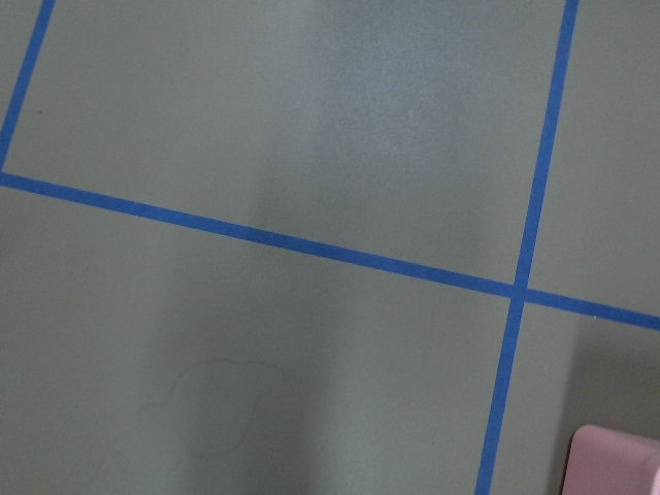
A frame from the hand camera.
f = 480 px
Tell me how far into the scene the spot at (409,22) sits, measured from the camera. around 36.5 cm
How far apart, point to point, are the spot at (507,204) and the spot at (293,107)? around 17.5 cm
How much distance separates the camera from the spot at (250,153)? around 35.6 cm
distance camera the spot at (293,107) around 35.9 cm
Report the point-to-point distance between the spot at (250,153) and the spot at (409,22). around 15.9 cm
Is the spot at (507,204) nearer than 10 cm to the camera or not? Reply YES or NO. NO
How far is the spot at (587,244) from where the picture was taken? around 34.6 cm
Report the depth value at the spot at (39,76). around 36.4 cm
